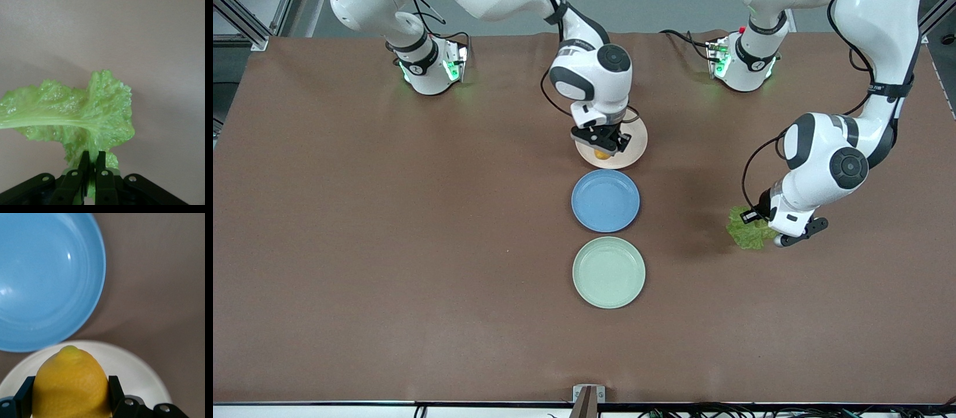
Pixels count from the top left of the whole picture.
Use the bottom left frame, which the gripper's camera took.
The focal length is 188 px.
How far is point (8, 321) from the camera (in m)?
0.231
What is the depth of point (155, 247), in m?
0.233
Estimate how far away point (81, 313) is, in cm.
22.0
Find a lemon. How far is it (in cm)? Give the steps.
Location: (70, 389)
Edge pixels: (33, 388), (108, 388)
Apparent size = 108 − 33 = 75 px
Actual size ≈ 5.4 cm
Depth = focal length × actual size / apparent size = 188 × 5.4 / 75 = 13.5 cm
